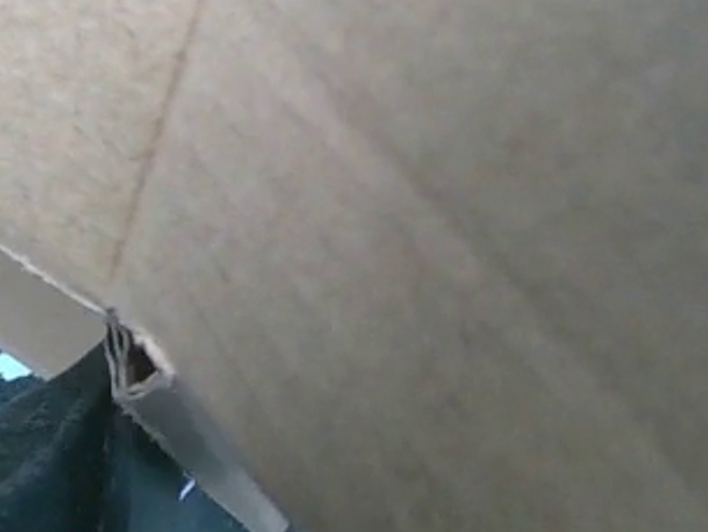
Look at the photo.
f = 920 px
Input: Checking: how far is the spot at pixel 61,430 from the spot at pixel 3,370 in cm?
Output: 18.7
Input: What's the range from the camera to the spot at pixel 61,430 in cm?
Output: 8.6
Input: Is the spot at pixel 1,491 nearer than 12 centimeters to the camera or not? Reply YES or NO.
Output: YES
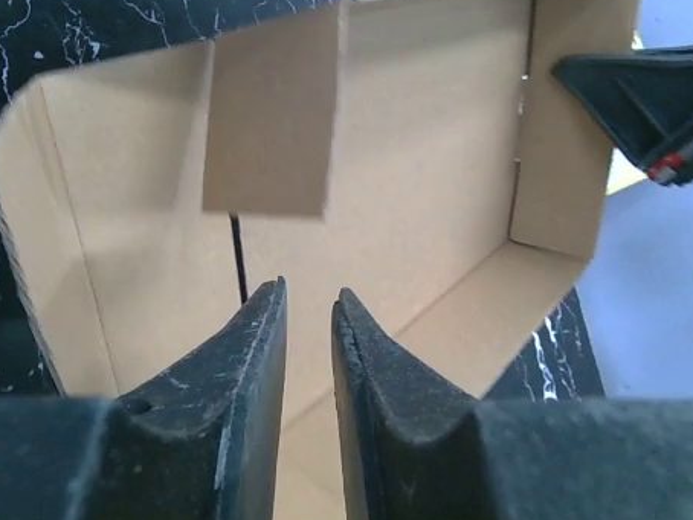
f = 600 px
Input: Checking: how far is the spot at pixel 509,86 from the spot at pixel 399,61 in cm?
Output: 12.1
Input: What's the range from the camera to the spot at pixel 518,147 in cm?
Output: 40.6
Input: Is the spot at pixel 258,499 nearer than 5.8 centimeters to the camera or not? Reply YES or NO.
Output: NO
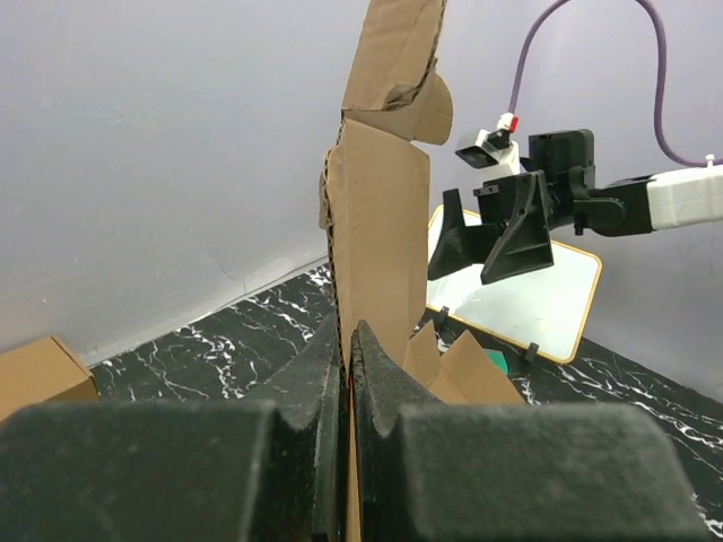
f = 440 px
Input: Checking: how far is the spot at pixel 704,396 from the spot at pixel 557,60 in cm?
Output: 60.0
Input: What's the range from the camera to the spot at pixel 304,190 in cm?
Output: 77.5
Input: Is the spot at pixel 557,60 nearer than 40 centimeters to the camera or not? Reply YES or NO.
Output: NO
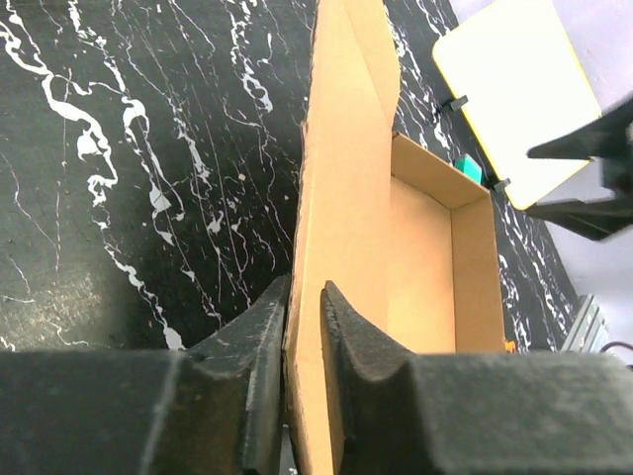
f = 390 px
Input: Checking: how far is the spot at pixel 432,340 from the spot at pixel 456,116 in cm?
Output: 37.6
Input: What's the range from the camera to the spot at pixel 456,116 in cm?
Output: 62.8
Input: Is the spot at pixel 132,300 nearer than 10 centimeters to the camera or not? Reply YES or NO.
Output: NO
